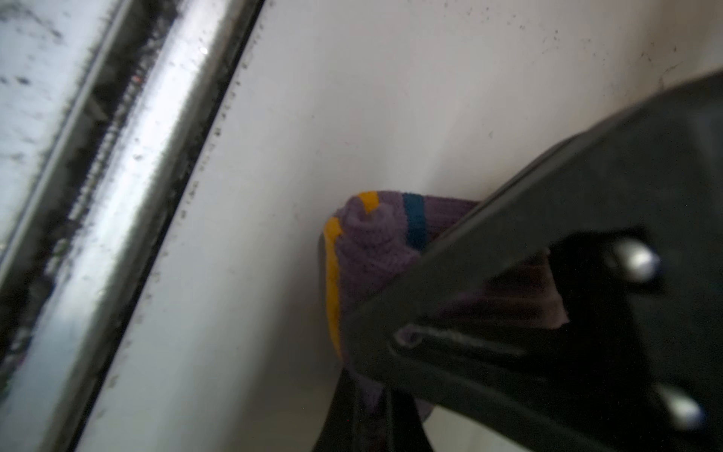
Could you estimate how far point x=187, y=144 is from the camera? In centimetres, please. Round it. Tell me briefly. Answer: Measured from the camera, point x=187, y=144 is 7 centimetres away.
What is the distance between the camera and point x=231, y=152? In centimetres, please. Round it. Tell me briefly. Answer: Point x=231, y=152 is at a depth of 7 centimetres.
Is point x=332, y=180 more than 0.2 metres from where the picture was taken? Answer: no
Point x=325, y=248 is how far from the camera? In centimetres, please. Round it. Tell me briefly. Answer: Point x=325, y=248 has a depth from the camera of 8 centimetres.
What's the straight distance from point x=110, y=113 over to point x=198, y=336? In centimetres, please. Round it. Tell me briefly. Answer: distance from point x=110, y=113 to point x=198, y=336 is roughly 6 centimetres
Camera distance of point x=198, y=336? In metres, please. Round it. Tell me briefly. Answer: Point x=198, y=336 has a depth from the camera of 0.07 metres.
